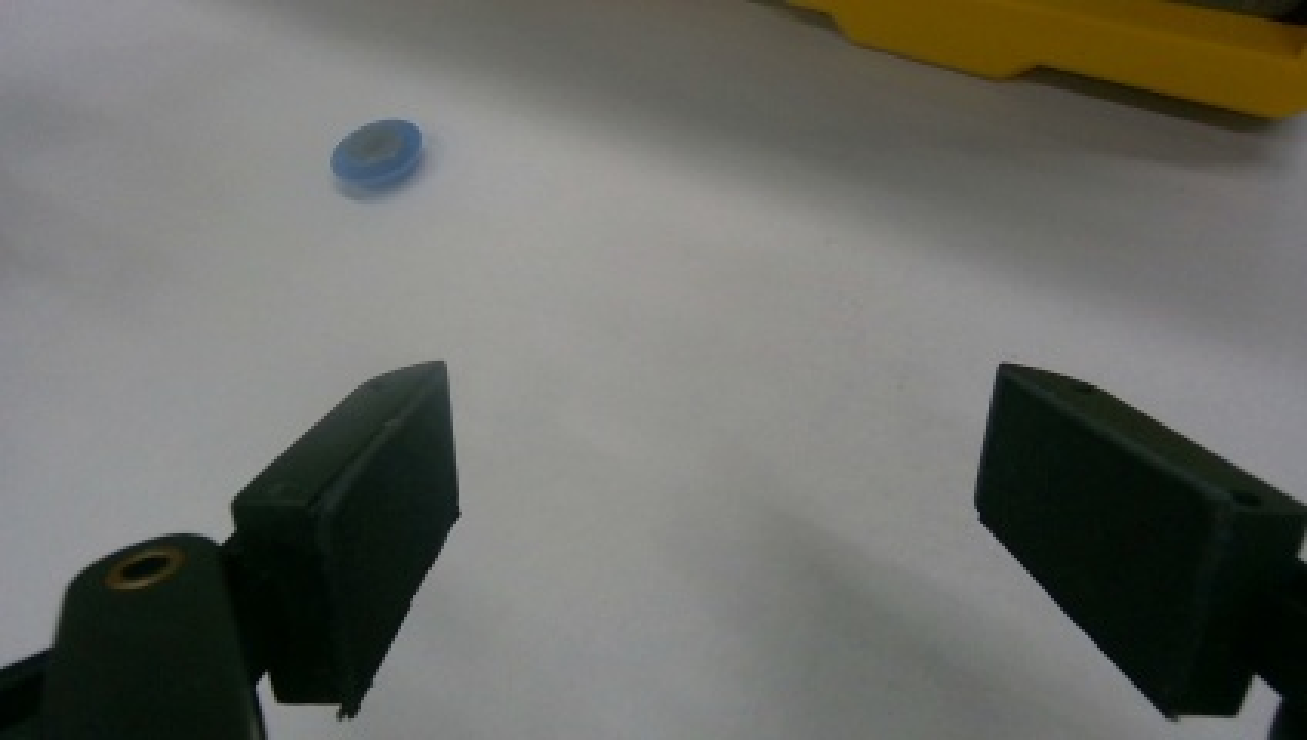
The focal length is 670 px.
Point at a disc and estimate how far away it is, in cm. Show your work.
Position in the image: (377, 155)
Opposite edges: (335, 177), (421, 134)
Apparent size = √((421 − 335)² + (177 − 134)²) = 96 px
Actual size ≈ 3.0 cm
Depth = focal length × actual size / apparent size = 670 × 3.0 / 96 = 20.9 cm
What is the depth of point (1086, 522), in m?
0.08
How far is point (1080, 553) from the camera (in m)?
0.08
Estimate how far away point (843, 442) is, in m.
0.15
